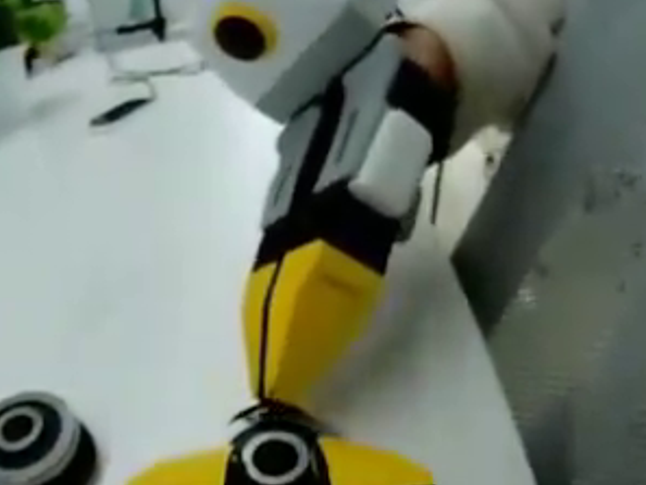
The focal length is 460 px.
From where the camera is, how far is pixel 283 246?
0.521ft

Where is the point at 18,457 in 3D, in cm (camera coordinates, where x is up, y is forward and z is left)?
(-6.9, 11.0, 9.3)

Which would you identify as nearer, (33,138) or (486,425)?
(486,425)

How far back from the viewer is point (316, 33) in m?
0.16

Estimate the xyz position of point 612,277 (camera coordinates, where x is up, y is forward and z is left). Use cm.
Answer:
(-1.5, 16.9, -12.4)

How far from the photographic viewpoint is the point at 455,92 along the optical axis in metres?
0.20

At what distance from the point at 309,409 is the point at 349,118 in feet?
0.35

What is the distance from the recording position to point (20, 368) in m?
0.17

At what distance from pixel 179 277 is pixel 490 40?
0.20 meters

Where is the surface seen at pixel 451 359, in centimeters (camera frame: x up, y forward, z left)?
(-4.8, 18.2, -5.4)

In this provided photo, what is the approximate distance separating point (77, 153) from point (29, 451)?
15.58 inches

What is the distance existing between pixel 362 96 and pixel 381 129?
0.076 ft

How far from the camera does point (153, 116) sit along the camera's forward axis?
0.55m

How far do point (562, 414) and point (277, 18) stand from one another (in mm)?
199

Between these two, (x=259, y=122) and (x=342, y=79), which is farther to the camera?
(x=259, y=122)

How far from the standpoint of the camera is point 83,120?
0.56 metres

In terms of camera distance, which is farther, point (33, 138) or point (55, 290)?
point (33, 138)

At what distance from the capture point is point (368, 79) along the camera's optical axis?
0.16m

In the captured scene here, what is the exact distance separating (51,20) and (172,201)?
0.49 meters

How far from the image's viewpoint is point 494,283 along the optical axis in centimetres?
24.1

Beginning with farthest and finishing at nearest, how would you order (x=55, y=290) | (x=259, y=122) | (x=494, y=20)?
(x=259, y=122)
(x=55, y=290)
(x=494, y=20)

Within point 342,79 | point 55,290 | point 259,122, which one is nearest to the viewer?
point 342,79

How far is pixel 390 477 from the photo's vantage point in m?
0.09
